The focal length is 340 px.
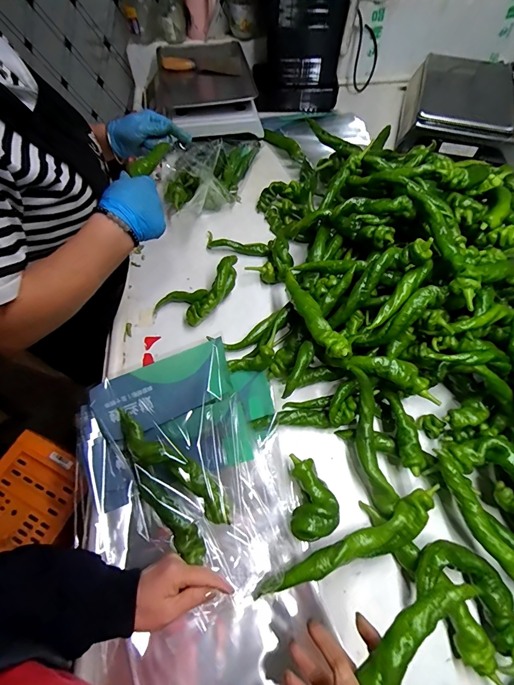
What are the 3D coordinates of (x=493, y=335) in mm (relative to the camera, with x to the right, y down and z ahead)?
(382, -12, 553)

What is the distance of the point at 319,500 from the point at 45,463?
0.62 metres

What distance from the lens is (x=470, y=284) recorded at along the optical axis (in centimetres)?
45.4

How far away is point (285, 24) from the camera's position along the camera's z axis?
105.1 centimetres

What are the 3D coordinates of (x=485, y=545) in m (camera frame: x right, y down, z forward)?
(0.296, 0.262, 0.444)

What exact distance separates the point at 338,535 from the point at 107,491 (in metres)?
0.34

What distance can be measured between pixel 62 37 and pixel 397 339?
1.32 meters

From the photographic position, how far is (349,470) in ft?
1.79

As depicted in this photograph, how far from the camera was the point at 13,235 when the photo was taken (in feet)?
1.30

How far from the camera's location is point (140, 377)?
0.57 m

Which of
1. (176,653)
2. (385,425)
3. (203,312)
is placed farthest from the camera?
(203,312)

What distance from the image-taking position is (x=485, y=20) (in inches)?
39.52

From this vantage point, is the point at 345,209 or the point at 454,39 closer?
the point at 345,209

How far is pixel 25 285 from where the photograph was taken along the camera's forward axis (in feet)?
1.26

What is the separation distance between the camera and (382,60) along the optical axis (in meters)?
1.05

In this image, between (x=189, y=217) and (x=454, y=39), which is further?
(x=454, y=39)

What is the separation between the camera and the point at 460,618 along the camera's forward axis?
16.73 inches

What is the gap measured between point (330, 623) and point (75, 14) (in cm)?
155.4

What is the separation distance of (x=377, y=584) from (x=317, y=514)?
0.424 ft

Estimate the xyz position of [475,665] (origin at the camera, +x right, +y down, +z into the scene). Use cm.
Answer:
(25.9, 38.2, 40.6)

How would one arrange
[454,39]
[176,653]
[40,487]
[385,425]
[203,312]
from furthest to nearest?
[454,39] → [40,487] → [203,312] → [385,425] → [176,653]

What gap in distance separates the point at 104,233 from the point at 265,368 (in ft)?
1.08

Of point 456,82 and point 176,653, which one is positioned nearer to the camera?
point 176,653
